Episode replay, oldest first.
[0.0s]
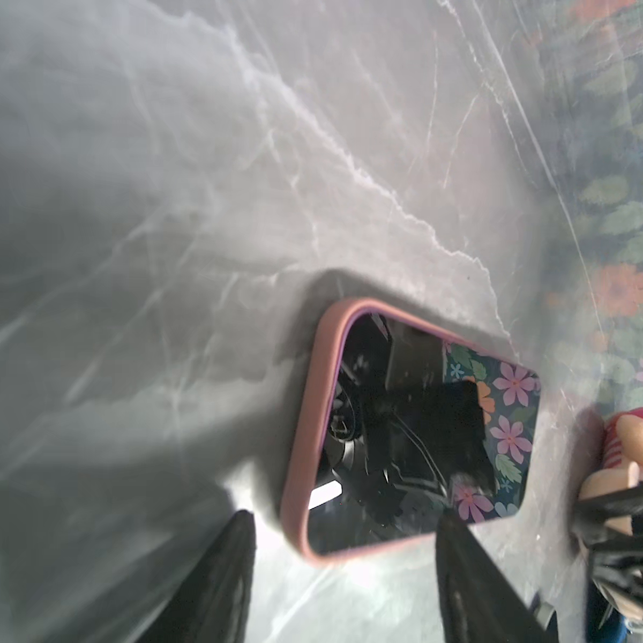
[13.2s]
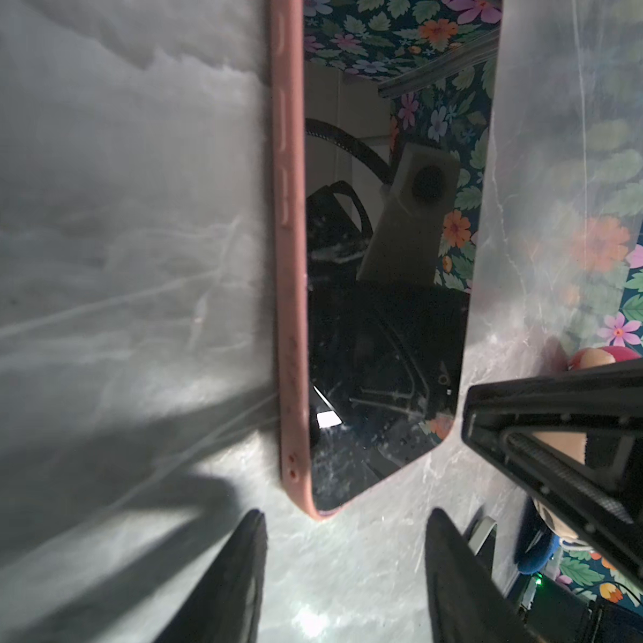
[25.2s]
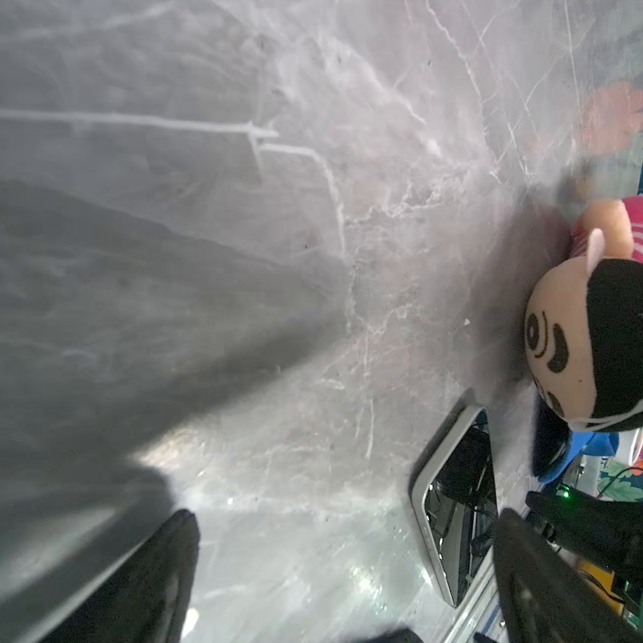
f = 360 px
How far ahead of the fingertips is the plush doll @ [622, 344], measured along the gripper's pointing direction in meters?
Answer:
0.108
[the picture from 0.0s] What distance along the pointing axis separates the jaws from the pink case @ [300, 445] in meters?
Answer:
0.021
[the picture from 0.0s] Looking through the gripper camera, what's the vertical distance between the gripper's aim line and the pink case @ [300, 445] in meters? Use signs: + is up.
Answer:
0.009
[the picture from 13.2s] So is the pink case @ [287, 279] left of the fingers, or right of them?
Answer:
left
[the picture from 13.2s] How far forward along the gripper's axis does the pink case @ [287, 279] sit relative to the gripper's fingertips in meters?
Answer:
0.022
